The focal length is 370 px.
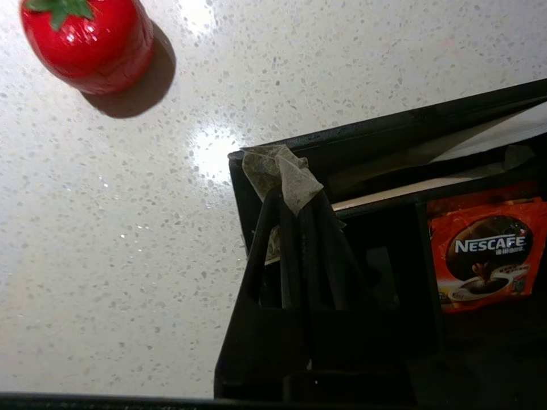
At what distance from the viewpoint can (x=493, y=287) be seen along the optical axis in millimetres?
215

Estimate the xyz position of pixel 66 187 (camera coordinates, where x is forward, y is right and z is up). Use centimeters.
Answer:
(25.3, -14.7, 1.2)

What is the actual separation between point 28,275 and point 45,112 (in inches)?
4.65

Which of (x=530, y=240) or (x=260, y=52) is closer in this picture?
(x=530, y=240)

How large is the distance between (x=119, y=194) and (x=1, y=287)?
109 mm

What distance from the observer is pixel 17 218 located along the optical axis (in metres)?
0.25

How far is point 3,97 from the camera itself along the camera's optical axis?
262mm

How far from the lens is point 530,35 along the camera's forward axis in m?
0.26

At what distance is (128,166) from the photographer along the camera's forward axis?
254mm

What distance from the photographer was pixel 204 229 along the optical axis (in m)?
0.25

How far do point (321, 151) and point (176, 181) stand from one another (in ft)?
0.40

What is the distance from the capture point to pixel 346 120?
0.855 ft

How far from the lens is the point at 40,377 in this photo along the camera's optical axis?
0.25m

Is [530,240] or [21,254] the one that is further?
[21,254]

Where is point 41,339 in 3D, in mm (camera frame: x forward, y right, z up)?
(248, -164, -94)

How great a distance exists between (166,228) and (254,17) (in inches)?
6.29

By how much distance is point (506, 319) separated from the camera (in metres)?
0.20

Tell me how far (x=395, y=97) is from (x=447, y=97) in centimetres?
3.7

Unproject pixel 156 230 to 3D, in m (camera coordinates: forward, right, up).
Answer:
(0.250, -0.082, -0.018)

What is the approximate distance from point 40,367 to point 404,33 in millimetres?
348
